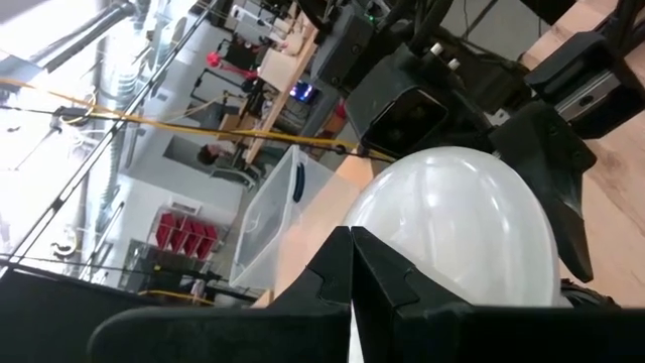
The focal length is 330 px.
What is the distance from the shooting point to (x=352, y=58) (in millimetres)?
239

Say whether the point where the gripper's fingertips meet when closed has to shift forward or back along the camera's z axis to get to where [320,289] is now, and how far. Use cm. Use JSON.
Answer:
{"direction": "back", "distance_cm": 4.6}

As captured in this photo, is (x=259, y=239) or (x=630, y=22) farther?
(x=259, y=239)

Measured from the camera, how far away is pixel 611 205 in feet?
1.524

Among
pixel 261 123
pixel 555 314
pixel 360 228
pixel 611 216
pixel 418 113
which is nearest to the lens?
pixel 555 314

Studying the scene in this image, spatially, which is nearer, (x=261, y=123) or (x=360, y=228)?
(x=360, y=228)

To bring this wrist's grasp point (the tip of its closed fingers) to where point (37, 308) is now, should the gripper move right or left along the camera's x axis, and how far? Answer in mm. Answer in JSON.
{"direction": "left", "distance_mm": 769}

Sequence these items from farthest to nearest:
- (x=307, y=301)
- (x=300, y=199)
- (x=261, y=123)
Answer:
(x=261, y=123) > (x=300, y=199) > (x=307, y=301)

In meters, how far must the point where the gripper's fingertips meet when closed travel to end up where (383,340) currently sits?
0.042

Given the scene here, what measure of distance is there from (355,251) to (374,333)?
0.020 metres

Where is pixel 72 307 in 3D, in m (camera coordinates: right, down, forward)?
(-0.700, 0.337, 0.891)

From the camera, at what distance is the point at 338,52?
0.236 m

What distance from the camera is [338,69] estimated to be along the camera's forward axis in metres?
0.242

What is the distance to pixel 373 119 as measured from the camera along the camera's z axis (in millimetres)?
190

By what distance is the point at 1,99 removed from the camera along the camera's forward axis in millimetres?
2149

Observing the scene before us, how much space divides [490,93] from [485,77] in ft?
0.109

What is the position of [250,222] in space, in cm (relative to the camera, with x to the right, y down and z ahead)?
(-27.5, 13.7, 120.1)

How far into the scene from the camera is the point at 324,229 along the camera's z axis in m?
0.942

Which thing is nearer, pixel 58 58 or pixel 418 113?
pixel 418 113

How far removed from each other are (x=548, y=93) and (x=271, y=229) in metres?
0.974

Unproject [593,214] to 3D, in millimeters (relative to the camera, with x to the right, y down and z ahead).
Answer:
(400, 44, 481)

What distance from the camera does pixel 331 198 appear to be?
96.1 centimetres

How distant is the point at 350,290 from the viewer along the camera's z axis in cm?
6.5

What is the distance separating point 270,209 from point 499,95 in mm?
794

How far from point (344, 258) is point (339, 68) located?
0.635ft

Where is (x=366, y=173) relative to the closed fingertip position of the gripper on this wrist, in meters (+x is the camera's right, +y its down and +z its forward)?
(0.124, -0.055, 0.958)

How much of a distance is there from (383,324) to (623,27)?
0.702 m
